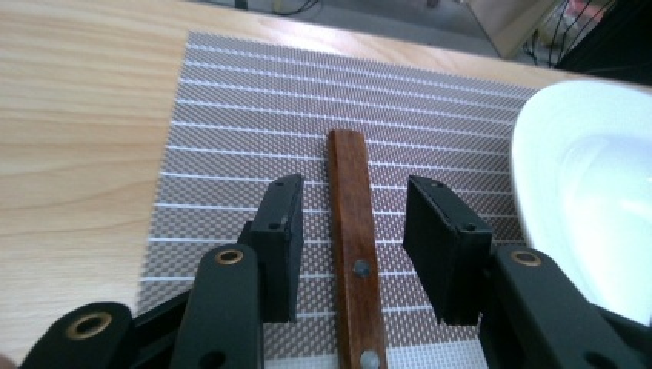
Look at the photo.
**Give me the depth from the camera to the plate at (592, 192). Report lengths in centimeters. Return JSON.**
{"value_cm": 16.4}

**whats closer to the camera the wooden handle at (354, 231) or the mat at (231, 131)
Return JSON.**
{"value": "wooden handle"}

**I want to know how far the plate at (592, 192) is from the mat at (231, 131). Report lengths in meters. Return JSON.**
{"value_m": 0.175}

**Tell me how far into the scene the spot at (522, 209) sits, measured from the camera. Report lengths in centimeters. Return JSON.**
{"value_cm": 10.7}

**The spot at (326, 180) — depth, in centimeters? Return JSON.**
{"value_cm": 13.3}

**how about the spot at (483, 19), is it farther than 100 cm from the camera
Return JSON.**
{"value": true}

